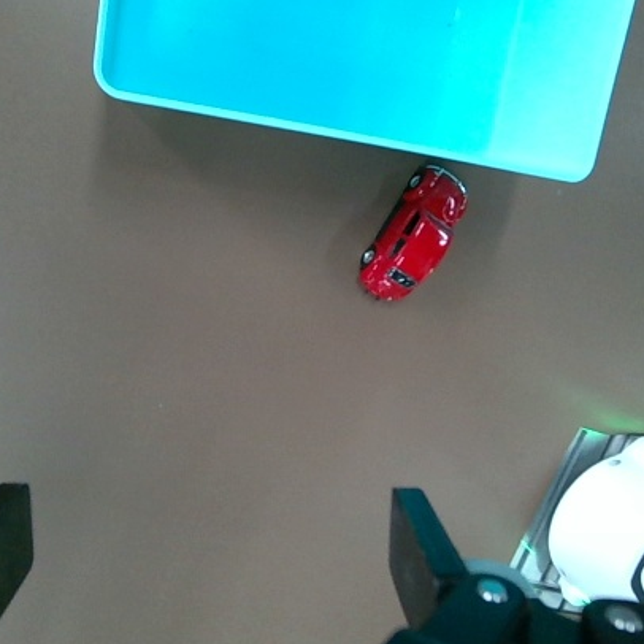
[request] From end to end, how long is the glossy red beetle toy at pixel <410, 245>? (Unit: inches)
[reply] 4.1 in
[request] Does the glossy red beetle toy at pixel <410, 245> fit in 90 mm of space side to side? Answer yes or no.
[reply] Yes
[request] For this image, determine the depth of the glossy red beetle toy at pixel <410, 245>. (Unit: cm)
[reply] 44.5 cm
